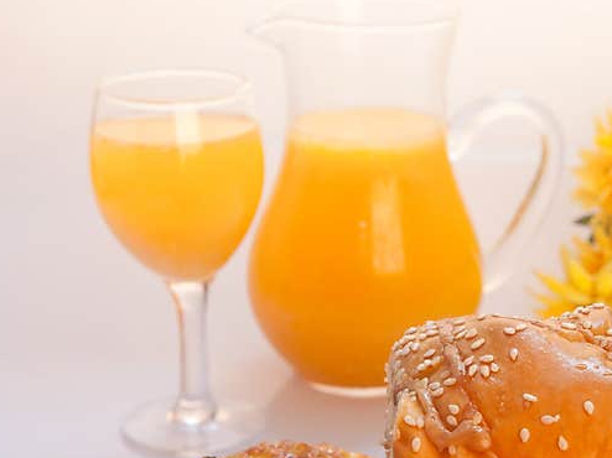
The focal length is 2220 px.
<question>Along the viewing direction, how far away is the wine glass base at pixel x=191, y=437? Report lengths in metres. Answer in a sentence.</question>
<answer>I'd estimate 0.983 metres.</answer>
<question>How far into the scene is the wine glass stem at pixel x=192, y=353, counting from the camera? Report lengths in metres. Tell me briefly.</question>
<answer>Depth: 1.003 metres.</answer>
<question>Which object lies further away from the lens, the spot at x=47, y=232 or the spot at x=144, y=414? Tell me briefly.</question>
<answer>Looks like the spot at x=47, y=232.</answer>
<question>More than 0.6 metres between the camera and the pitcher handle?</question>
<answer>yep</answer>
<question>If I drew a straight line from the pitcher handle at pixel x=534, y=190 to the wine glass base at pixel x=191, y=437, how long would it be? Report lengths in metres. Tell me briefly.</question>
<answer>Roughly 0.214 metres in a straight line.</answer>
